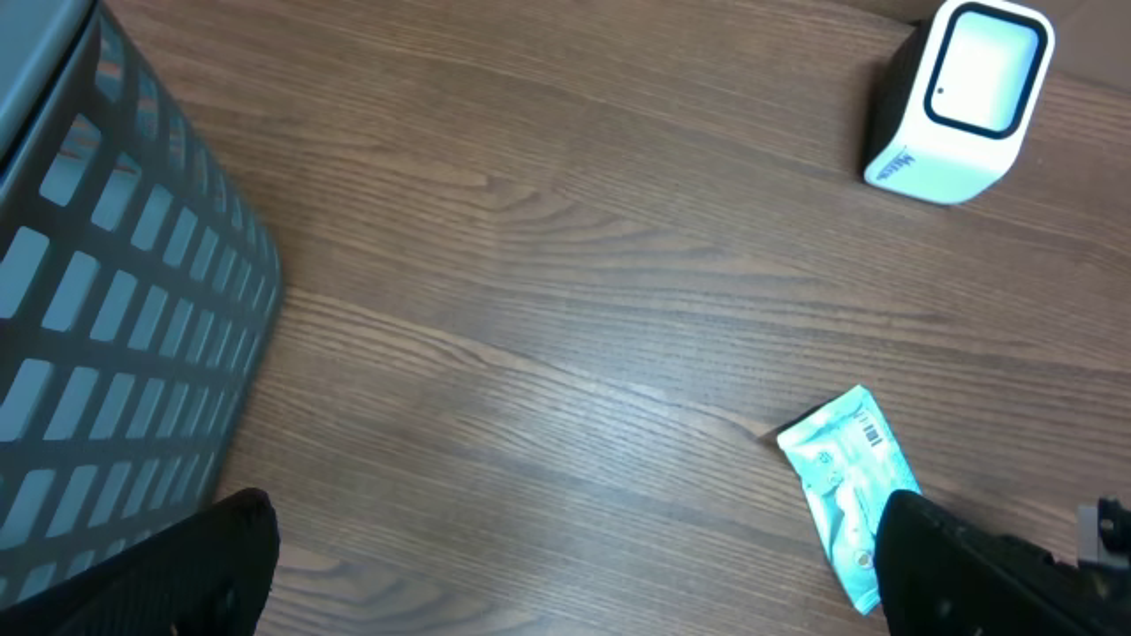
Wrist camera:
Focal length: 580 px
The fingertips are 30.2 cm off the work surface.
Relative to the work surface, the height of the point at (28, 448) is 19.5 cm.
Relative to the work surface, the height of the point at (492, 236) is 0.0 cm.
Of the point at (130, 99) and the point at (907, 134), the point at (130, 99) is higher.
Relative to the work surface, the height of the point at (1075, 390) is 0.0 cm.
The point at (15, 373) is 21.4 cm above the work surface.
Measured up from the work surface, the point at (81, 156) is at 22.7 cm.
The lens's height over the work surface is 40.2 cm.
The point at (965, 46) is 7.8 cm above the work surface.
